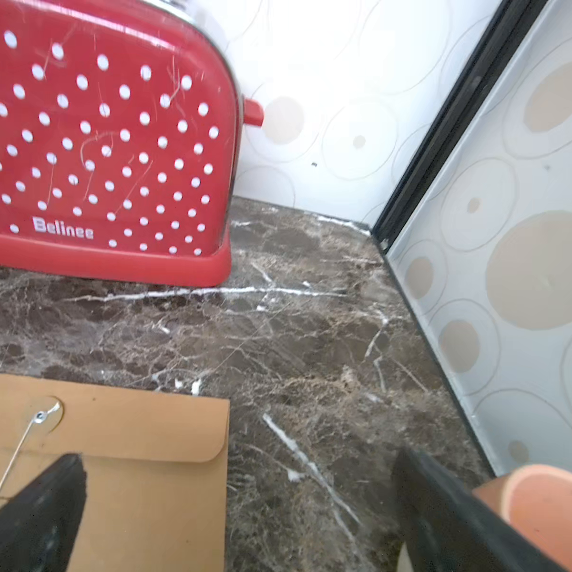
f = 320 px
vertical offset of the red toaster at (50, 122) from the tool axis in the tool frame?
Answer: Up by 8.3 centimeters.
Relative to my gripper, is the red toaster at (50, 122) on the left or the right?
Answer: Left.
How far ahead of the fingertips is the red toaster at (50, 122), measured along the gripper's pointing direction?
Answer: 15.9 centimeters.
